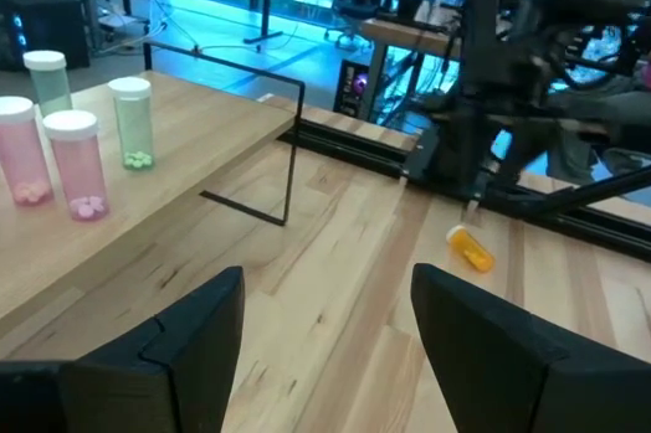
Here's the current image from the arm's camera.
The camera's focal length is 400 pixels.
If a crop mistakenly cut the small orange bottle @ 462,241 out of the photo, which half was kept, left or right?
Answer:
left
From the camera's own point of view, is the small orange bottle @ 462,241 toward its left or right?
Answer:
right
Would a person facing the camera need to reach to their right to get the pink medicine bottle @ 70,124?
Answer:
yes
